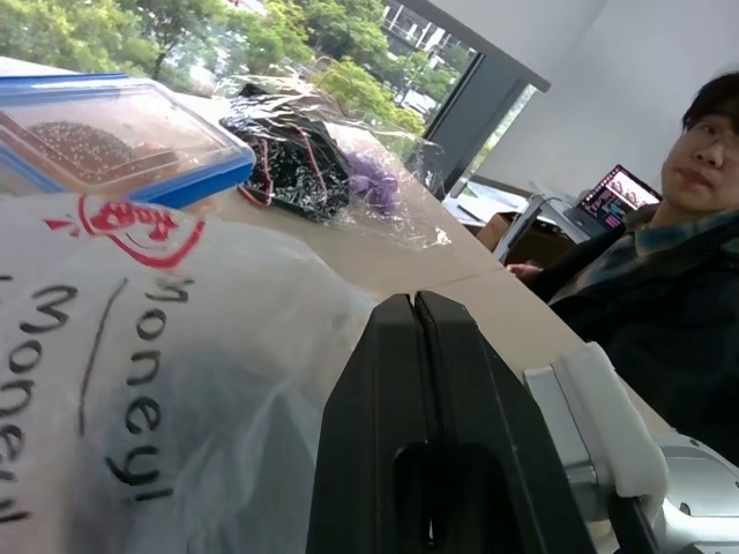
how far away is the spot at (422,398) from the camera in this shot
Answer:
About 65 mm.
How far into the scene is the person at (681,232), counting from the camera?
Answer:
Looks like 845 mm.
Would you say the spot at (118,390) or the spot at (386,240) is farther from the camera?
Answer:
Looks like the spot at (386,240).
ok so the spot at (470,271) and the spot at (148,341), which one is further away from the camera in this shot
Answer:
The spot at (470,271) is further away.
